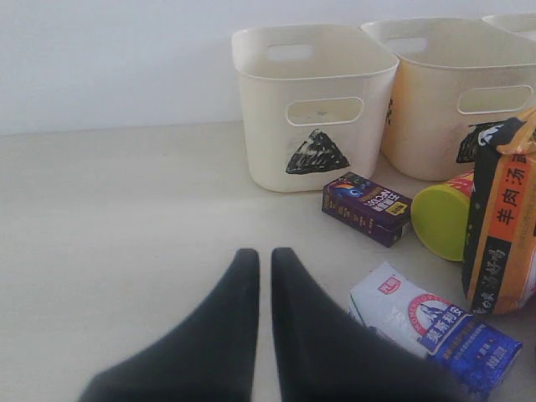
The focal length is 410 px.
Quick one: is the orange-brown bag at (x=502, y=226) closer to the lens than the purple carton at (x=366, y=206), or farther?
Closer
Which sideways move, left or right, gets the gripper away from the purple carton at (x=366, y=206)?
Left
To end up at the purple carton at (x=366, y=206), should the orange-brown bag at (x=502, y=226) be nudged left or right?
Left
